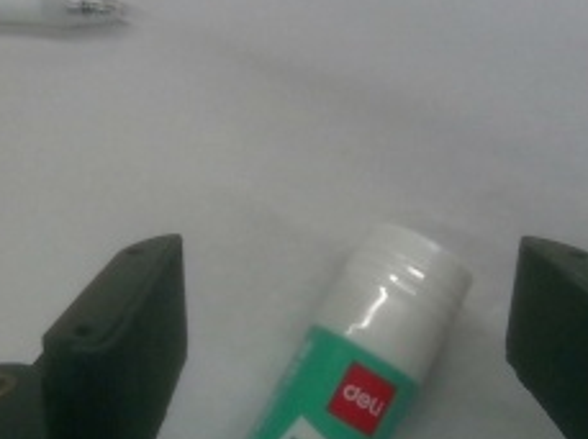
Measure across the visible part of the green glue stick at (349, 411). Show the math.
Real span ≈ 2.2 cm
Opposite edges: (285, 375), (390, 434)
Span in pixels = sqrt((390 - 285)^2 + (434 - 375)^2) = 120 px
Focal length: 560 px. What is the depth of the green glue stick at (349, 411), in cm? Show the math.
Depth = focal length * real span / span in pixels = 560 * 2.2 / 120 = 10.3 cm
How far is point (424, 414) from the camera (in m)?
0.12
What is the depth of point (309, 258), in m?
0.14
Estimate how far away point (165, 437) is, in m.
0.13
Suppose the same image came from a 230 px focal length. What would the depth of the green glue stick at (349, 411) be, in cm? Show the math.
Depth = focal length * real span / span in pixels = 230 * 2.2 / 120 = 4.2 cm
